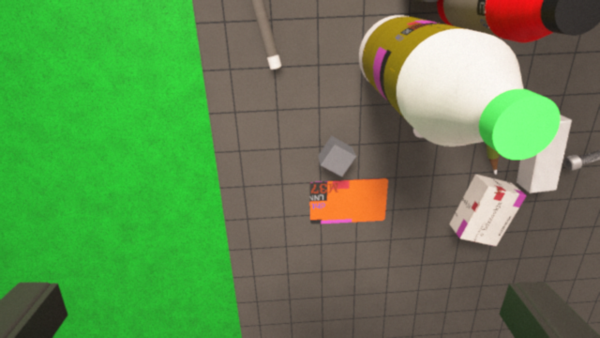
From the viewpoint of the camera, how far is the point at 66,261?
1.249 meters

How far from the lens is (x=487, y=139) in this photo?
0.176 metres

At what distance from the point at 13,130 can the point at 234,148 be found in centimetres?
98.7

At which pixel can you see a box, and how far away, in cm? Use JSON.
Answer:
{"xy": [487, 210], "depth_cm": 40.2}

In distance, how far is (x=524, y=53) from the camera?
1.189 ft

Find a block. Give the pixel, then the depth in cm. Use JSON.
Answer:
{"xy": [545, 162], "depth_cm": 38.4}

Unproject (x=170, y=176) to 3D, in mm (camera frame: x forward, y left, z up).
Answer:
(1136, 391, -21)

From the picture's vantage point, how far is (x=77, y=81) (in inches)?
39.42

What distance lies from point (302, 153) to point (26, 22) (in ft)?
3.062

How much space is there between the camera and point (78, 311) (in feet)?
4.409

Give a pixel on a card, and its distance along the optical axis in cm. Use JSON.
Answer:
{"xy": [348, 201], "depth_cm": 42.2}

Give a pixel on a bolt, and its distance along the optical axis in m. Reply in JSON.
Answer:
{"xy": [581, 160], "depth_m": 0.403}

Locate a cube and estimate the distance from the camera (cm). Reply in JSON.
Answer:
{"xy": [337, 156], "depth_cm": 37.0}

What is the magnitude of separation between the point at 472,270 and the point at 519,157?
13.84 inches

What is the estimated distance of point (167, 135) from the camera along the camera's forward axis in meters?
1.080

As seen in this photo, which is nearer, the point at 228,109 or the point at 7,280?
the point at 228,109

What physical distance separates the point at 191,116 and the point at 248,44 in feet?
2.498

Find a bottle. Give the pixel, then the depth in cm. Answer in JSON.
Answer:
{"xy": [457, 86], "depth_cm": 19.6}

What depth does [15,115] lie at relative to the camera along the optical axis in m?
1.031

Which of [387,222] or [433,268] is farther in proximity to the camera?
[433,268]

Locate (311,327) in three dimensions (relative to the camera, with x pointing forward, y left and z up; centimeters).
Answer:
(50.5, -1.6, -21.1)

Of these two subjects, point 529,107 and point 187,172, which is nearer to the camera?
point 529,107

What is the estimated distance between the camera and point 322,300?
48.5 centimetres
